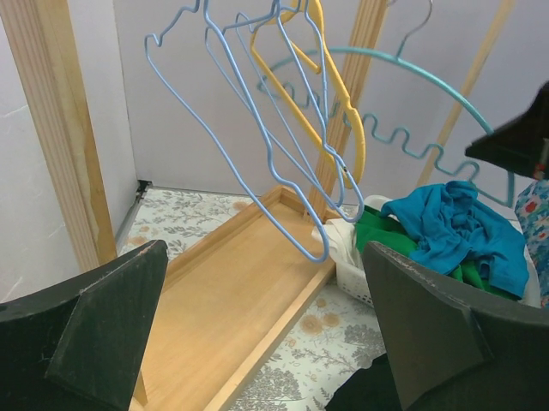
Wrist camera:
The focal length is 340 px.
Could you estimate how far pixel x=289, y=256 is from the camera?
723 millimetres
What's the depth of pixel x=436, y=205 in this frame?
603 millimetres
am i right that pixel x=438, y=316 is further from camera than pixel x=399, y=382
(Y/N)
N
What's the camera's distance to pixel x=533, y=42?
685 millimetres
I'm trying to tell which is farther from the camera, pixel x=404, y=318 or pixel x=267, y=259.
pixel x=267, y=259
